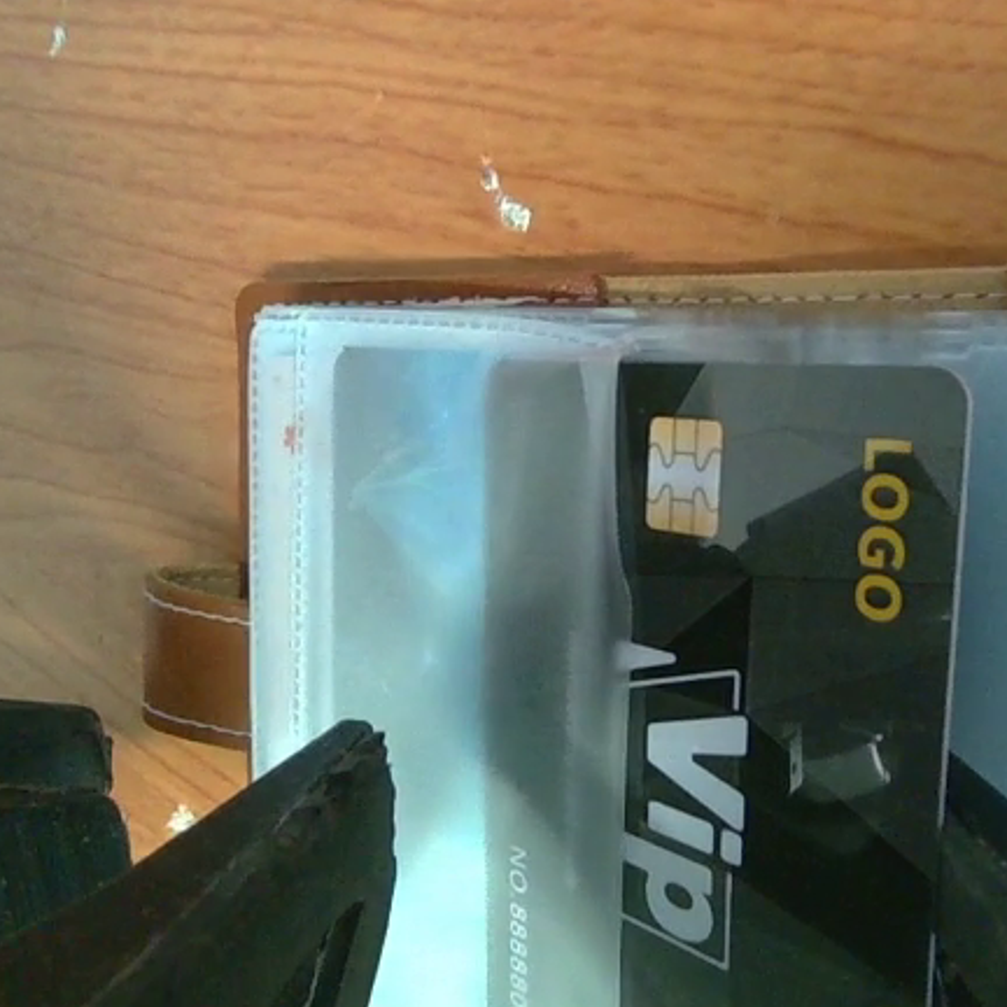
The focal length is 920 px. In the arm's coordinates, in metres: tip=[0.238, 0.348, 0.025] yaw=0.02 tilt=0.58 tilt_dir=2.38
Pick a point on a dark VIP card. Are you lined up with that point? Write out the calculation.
Dark VIP card: at (786, 493)
Going straight down, the gripper lands at: (647, 770)
Offset right in the image ≈ 0.016 m
Offset up in the image ≈ 0.030 m
Image right, in the arm's axes = (cos(yaw), sin(yaw)) = (cos(0.02), sin(0.02)) = (1.000, 0.020)
Image up, in the arm's axes = (-sin(yaw), cos(yaw)) = (-0.020, 1.000)
Move = offset right × image right + offset up × image up = 0.016 × (1.000, 0.020) + 0.030 × (-0.020, 1.000) = (0.015, 0.030) m
Goal = tip + move = (0.238, 0.348) + (0.015, 0.030) = (0.253, 0.378) m
Distance to move = √(0.015² + 0.030²) = 0.034 m
Lined up (within 0.02 m)? 0.034 ≥ 0.02, so no
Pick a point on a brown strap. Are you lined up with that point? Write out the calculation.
Brown strap: at (196, 663)
Going straight down, the gripper lands at: (647, 770)
Offset right in the image ≈ -0.070 m
Offset up in the image ≈ 0.001 m
Image right, in the arm's axes = (cos(yaw), sin(yaw)) = (cos(0.02), sin(0.02)) = (1.000, 0.020)
Image up, in the arm's axes = (-sin(yaw), cos(yaw)) = (-0.020, 1.000)
Move = offset right × image right + offset up × image up = -0.070 × (1.000, 0.020) + 0.001 × (-0.020, 1.000) = (-0.070, 0.000) m
Goal = tip + move = (0.238, 0.348) + (-0.070, 0.000) = (0.168, 0.348) m
Distance to move = √((-0.070)² + 0.000²) = 0.070 m
Lined up (within 0.02 m)? 0.070 ≥ 0.02, so no
